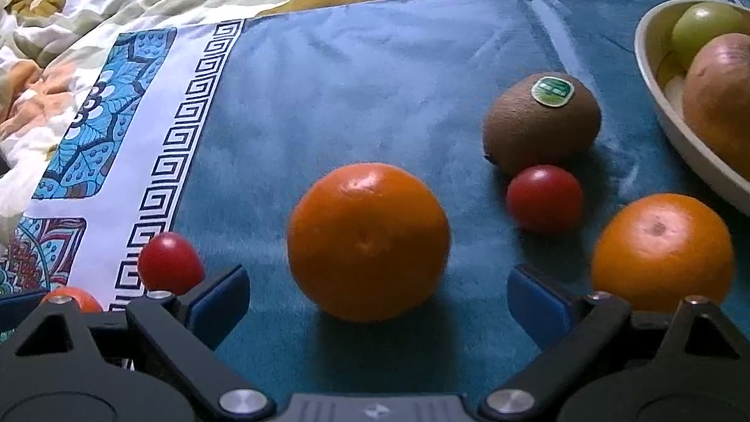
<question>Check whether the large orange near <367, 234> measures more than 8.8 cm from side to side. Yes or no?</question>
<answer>No.</answer>
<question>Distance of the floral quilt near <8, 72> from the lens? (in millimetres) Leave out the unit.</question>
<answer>706</answer>
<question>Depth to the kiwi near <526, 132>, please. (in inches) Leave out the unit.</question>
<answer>7.8</answer>
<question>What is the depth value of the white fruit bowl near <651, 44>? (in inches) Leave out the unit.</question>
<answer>9.2</answer>
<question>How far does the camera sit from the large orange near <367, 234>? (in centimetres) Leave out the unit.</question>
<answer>15.3</answer>
